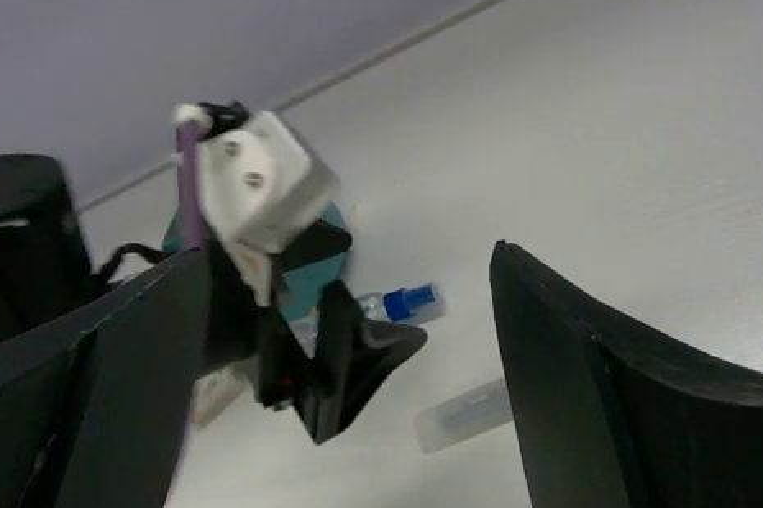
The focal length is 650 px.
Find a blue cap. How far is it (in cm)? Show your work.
Location: (402, 303)
Opposite edges: (386, 312), (436, 287)
Size in the image = √((436 − 386)² + (312 − 287)²) = 56 px
Real size ≈ 4.3 cm
Distance = focal length × real size / size in the image = 650 × 4.3 / 56 = 49.9 cm
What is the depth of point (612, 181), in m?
0.471
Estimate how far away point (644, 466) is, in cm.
6.8
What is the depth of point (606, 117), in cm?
50.9
